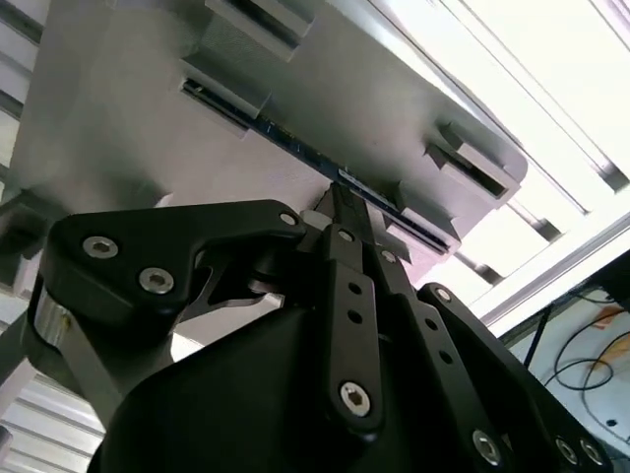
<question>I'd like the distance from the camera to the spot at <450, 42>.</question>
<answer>16.5 cm</answer>
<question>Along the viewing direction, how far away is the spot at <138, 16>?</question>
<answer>15.9 cm</answer>
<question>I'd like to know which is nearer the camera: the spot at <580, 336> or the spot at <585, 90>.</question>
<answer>The spot at <585, 90></answer>
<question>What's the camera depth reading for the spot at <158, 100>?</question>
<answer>17.6 cm</answer>
